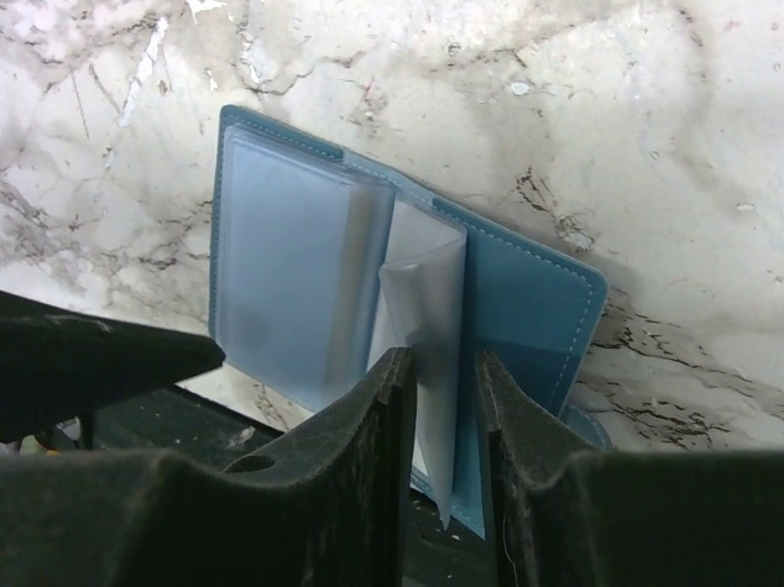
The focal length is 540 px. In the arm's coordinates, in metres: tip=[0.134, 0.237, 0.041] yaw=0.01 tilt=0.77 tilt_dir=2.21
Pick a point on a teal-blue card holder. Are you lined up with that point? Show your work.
Teal-blue card holder: at (531, 304)
Going straight down, the gripper lands at: (454, 354)
Offset right in the image ≈ 0.018 m
Offset up in the image ≈ 0.014 m
Image right, in the arm's axes = (cos(yaw), sin(yaw)) = (cos(0.01), sin(0.01)) = (1.000, 0.010)
Image up, in the arm's axes = (-sin(yaw), cos(yaw)) = (-0.010, 1.000)
Move = offset right × image right + offset up × image up = 0.018 × (1.000, 0.010) + 0.014 × (-0.010, 1.000) = (0.018, 0.014) m
Goal = tip + move = (0.134, 0.237) + (0.018, 0.014) = (0.152, 0.251) m
Distance to move = √(0.018² + 0.014²) = 0.023 m
Lined up (within 0.02 m)? 0.023 ≥ 0.02, so no
